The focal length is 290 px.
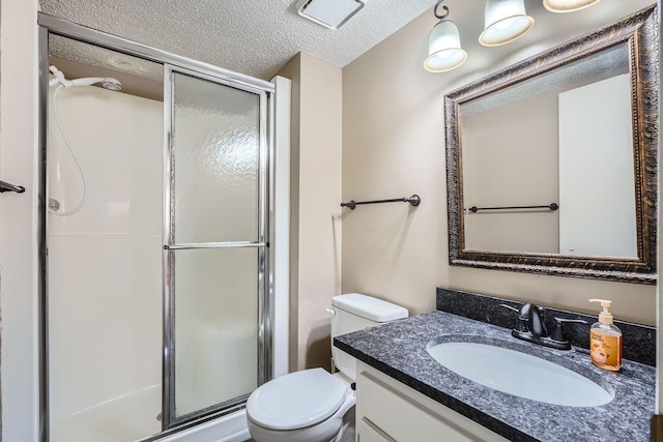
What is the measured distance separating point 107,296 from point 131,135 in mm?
1144

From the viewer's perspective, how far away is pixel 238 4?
1403mm

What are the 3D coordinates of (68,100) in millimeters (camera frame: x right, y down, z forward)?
(-1682, -770, 1859)

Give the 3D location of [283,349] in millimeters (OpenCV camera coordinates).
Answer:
(-306, 816, 1844)

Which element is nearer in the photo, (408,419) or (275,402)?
(408,419)

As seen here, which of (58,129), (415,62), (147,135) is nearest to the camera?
(415,62)

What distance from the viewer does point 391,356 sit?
0.83 meters

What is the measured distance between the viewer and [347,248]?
1.92 m

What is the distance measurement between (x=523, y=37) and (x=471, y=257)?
85 centimetres

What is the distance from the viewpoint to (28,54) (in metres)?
1.13

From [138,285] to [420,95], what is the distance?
2232 millimetres

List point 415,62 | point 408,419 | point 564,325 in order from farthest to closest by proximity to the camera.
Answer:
point 415,62 > point 564,325 > point 408,419

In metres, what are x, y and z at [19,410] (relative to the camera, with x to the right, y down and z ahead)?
(-1.19, 0.72, 1.11)

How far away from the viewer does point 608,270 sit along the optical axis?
863mm

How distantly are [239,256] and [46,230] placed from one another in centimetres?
87

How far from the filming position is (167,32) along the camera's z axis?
1606 mm

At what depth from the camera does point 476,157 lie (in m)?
1.23

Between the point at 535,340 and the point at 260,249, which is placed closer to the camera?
the point at 535,340

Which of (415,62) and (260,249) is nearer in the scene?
(415,62)

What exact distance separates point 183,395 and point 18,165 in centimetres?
131

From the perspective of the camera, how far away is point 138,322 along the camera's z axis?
2100 millimetres

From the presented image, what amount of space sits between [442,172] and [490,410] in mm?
1002

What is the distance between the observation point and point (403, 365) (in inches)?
30.2
